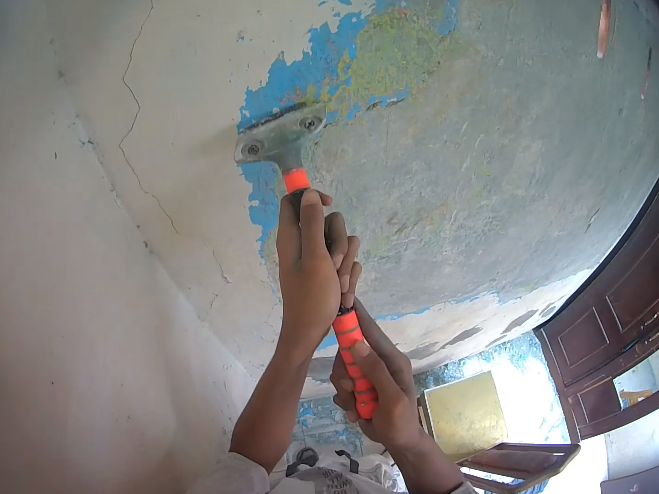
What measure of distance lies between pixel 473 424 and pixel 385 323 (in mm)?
840

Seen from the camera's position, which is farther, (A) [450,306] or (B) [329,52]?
(A) [450,306]

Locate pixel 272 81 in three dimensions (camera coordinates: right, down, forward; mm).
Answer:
(-53, -165, 240)

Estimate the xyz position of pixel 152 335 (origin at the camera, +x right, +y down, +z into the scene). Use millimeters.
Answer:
(-256, 128, 333)

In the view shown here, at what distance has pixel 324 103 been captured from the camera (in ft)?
0.859

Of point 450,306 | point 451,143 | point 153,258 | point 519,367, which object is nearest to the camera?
point 451,143

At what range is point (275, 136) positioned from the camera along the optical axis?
0.816 feet

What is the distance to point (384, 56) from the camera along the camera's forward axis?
238mm

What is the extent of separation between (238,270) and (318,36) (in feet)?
1.191

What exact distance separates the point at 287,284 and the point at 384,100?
223 millimetres

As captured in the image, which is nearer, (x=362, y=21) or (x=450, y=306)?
(x=362, y=21)

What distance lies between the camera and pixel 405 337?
2.846 ft

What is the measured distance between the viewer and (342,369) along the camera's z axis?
9.77 inches

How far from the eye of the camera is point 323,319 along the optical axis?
228 mm

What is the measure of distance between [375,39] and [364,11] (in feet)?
0.107

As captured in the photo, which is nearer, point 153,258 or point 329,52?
point 329,52

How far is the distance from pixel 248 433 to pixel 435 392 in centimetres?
110.0

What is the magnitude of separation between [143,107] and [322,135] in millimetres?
201

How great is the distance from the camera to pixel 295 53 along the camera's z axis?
222mm

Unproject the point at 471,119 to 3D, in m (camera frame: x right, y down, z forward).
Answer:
(0.192, -0.170, 0.311)

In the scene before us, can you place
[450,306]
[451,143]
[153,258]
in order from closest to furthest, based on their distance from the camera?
1. [451,143]
2. [153,258]
3. [450,306]

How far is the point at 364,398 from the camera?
0.240 meters

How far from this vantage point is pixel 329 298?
0.731ft
